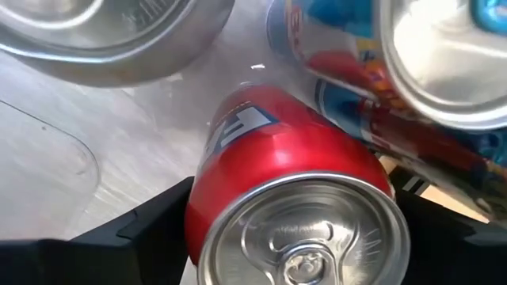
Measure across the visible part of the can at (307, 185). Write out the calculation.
True span ~ 5.9 cm
Opposite edges: (194, 185), (390, 185)
Span in the image = 390 - 194 = 196 px
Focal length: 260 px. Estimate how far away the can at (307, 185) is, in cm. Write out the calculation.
Distance = focal length * true span / span in the image = 260 * 5.9 / 196 = 7.8 cm
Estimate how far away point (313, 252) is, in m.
0.074
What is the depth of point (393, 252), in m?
0.077
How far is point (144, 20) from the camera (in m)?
0.155
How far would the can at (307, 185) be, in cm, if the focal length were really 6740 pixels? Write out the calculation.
Distance = focal length * true span / span in the image = 6740 * 5.9 / 196 = 202.9 cm
